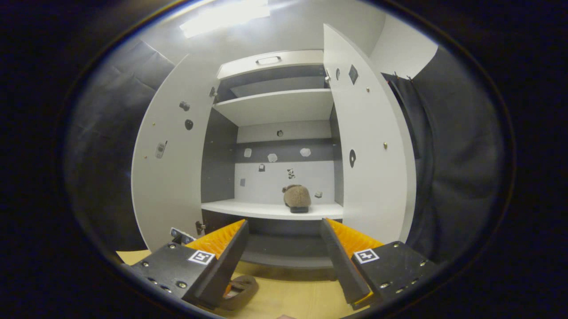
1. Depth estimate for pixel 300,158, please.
661 mm
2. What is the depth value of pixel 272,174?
677 mm
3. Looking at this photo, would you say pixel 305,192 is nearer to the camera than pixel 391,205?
No
